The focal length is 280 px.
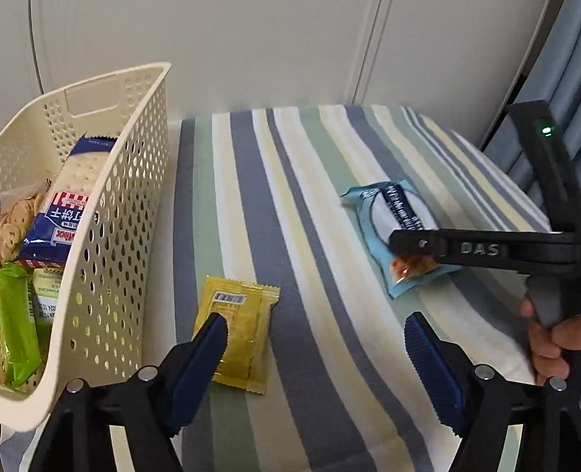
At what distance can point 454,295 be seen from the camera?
0.21 metres

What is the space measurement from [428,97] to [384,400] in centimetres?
48.1

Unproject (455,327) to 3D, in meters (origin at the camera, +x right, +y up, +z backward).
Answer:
(0.132, -0.074, -0.189)

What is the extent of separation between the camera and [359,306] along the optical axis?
197mm

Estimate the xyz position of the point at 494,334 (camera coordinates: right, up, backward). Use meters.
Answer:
(0.176, -0.085, -0.185)

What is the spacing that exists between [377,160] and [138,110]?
269 millimetres

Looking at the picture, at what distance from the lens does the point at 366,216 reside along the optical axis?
24.0cm

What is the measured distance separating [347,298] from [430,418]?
0.11 metres

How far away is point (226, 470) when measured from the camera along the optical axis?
0.11 meters

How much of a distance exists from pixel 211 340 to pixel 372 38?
0.41 metres

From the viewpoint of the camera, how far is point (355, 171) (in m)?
0.30

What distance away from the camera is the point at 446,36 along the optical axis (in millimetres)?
316

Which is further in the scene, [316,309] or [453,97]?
[453,97]

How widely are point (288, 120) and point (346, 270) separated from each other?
0.756ft

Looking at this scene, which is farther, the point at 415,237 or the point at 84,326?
the point at 415,237

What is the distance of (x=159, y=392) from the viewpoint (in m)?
0.07

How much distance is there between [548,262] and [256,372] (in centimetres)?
17.8

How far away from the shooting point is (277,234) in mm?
232

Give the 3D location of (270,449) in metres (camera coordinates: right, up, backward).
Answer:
(-0.015, -0.122, -0.126)

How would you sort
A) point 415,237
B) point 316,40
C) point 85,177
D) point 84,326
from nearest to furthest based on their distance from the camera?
1. point 84,326
2. point 85,177
3. point 415,237
4. point 316,40

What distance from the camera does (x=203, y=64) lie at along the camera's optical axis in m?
0.28

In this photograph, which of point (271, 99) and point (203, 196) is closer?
point (203, 196)

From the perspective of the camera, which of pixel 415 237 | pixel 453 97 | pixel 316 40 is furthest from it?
pixel 453 97
